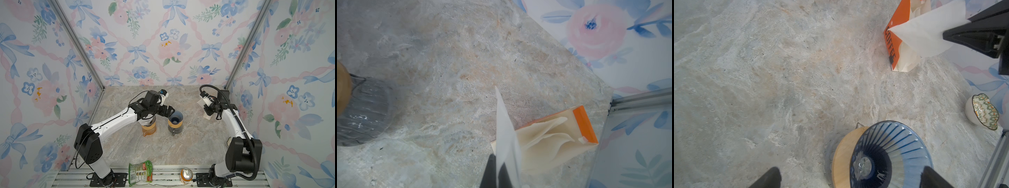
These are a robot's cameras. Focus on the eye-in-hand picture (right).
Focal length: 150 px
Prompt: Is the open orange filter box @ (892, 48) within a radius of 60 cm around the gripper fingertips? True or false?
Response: True

